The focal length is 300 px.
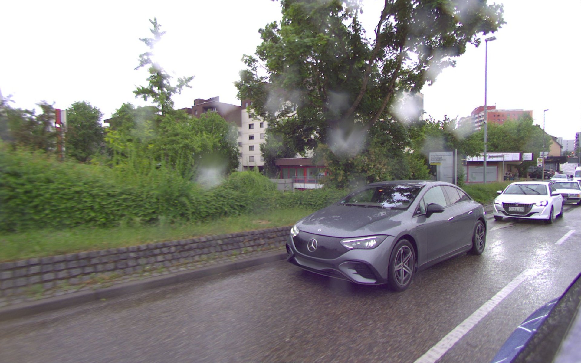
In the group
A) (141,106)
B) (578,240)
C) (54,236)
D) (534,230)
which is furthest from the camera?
(141,106)

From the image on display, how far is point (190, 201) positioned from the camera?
6761mm

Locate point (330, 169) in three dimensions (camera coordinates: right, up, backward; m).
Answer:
(1.53, 0.29, -10.40)

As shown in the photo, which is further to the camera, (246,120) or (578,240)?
(246,120)

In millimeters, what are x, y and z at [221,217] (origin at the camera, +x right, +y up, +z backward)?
(-1705, -1005, -7844)

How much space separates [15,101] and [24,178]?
436 cm

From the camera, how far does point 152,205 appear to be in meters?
6.50

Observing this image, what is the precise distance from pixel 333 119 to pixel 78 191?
868 centimetres

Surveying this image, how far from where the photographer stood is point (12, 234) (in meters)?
5.22

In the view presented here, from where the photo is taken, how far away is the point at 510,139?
54.9 metres

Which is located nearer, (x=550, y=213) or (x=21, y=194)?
(x=21, y=194)

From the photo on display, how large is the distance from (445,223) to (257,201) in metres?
5.31

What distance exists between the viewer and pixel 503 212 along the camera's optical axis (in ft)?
36.1

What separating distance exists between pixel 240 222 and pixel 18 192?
13.2 ft

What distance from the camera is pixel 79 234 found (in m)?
5.19

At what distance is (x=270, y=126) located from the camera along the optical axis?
12942mm

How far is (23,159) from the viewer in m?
6.07

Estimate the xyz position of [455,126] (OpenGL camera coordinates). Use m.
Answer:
(9.68, 2.81, -17.19)

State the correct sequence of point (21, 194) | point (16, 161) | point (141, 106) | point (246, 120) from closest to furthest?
point (21, 194), point (16, 161), point (141, 106), point (246, 120)

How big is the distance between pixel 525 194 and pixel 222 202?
10800 mm

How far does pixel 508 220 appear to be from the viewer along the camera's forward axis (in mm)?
11057

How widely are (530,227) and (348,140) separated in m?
6.35

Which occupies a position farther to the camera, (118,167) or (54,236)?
(118,167)
